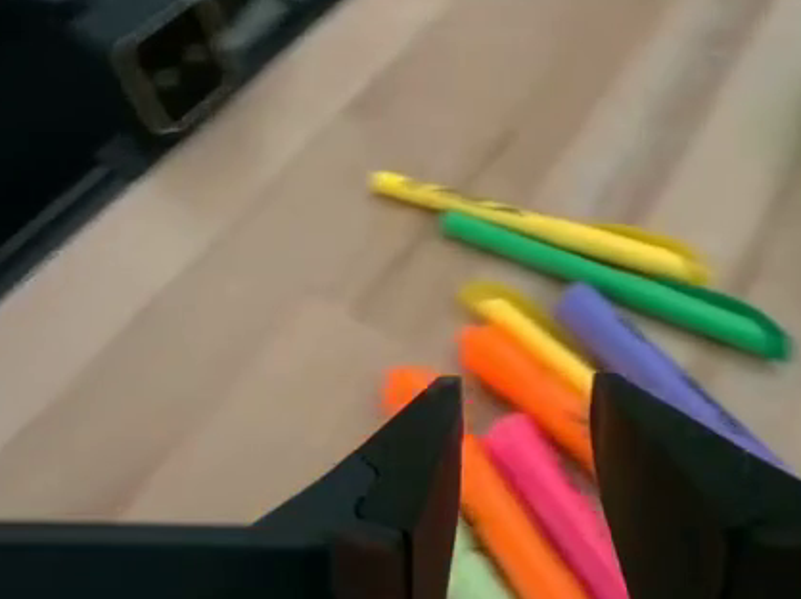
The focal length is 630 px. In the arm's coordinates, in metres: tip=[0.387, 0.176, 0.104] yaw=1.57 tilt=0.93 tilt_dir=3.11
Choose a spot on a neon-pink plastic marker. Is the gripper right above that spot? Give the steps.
Neon-pink plastic marker: pixel (570, 521)
Going straight down, the gripper lands at: (480, 520)
Gap right in the picture ≈ 0.027 m
Gap up in the picture ≈ 0.000 m
Picture right, in the arm's axes = (cos(yaw), sin(yaw)) = (cos(1.57), sin(1.57)) = (0.001, 1.000)
Picture up, in the arm's axes = (-sin(yaw), cos(yaw)) = (-1.000, 0.001)
Move = gap right · picture right + gap up · picture up = 0.027 · (0.001, 1.000) + 0.000 · (-1.000, 0.001) = (0.000, 0.027) m
Target = tip + move = (0.387, 0.176) + (0.000, 0.027) = (0.387, 0.203) m
Distance to move = √(0.000² + 0.027²) = 0.027 m
Lined up (within 0.02 m)? 0.027 ≥ 0.02, so no
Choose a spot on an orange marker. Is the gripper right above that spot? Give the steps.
Orange marker: pixel (499, 358)
Going straight down, the gripper lands at: (480, 520)
Gap right in the picture ≈ 0.007 m
Gap up in the picture ≈ 0.051 m
Picture right, in the arm's axes = (cos(yaw), sin(yaw)) = (cos(1.57), sin(1.57)) = (0.001, 1.000)
Picture up, in the arm's axes = (-sin(yaw), cos(yaw)) = (-1.000, 0.001)
Move = gap right · picture right + gap up · picture up = 0.007 · (0.001, 1.000) + 0.051 · (-1.000, 0.001) = (-0.051, 0.007) m
Target = tip + move = (0.387, 0.176) + (-0.051, 0.007) = (0.336, 0.183) m
Distance to move = √((-0.051)² + 0.007²) = 0.051 m
Lined up (within 0.02 m)? 0.051 ≥ 0.02, so no
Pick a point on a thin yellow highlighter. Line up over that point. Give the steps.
Thin yellow highlighter: pixel (617, 244)
Going straight down, the gripper lands at: (480, 520)
Gap right in the picture ≈ 0.052 m
Gap up in the picture ≈ 0.097 m
Picture right, in the arm's axes = (cos(yaw), sin(yaw)) = (cos(1.57), sin(1.57)) = (0.001, 1.000)
Picture up, in the arm's axes = (-sin(yaw), cos(yaw)) = (-1.000, 0.001)
Move = gap right · picture right + gap up · picture up = 0.052 · (0.001, 1.000) + 0.097 · (-1.000, 0.001) = (-0.097, 0.052) m
Target = tip + move = (0.387, 0.176) + (-0.097, 0.052) = (0.290, 0.228) m
Distance to move = √((-0.097)² + 0.052²) = 0.110 m
Lined up already (within 0.02 m)? 0.110 ≥ 0.02, so no
